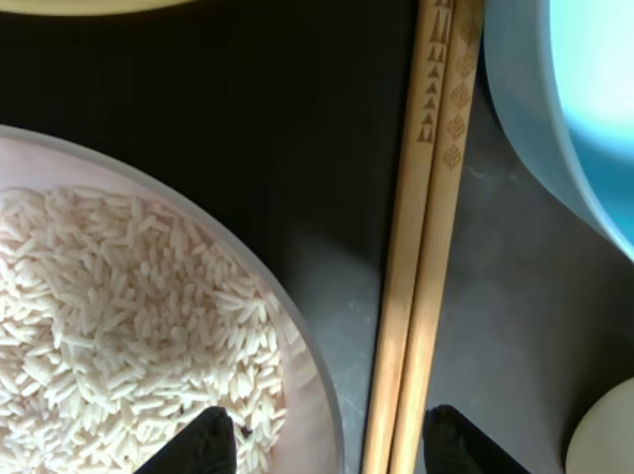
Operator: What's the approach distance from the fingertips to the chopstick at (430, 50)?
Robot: roughly 50 mm
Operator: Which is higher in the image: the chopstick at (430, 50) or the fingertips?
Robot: the chopstick at (430, 50)
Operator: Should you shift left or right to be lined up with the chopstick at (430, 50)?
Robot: right
